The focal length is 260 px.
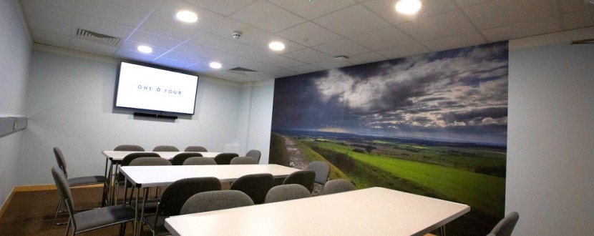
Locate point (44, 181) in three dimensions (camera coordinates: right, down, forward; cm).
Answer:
(-432, 108, 448)

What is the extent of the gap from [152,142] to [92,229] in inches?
157

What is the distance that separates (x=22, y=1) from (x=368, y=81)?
4487 mm

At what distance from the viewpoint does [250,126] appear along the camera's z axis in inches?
268

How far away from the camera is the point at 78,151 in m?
4.77

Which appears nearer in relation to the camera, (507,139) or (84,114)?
(507,139)

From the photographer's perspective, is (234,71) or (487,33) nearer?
(487,33)

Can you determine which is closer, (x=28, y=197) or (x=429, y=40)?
(x=429, y=40)

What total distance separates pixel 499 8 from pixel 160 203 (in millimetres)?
3298

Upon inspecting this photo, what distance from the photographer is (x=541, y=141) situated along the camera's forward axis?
281 centimetres

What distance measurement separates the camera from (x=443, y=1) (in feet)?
7.50

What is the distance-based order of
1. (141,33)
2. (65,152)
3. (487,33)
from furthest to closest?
(65,152), (141,33), (487,33)

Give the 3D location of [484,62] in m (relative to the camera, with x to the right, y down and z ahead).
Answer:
(2.31, -0.68, 3.22)

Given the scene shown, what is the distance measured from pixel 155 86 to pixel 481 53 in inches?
223

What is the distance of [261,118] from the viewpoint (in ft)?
21.4

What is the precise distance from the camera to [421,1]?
2309 mm

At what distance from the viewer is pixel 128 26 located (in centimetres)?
333

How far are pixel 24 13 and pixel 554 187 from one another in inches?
245

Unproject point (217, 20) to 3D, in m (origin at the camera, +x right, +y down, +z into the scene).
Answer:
(-0.90, -1.10, 2.96)

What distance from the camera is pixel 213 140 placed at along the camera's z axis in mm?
6617

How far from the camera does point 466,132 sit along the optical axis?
3311 millimetres

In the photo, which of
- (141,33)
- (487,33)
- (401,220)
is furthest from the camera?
(141,33)

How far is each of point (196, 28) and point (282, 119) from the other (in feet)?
10.1
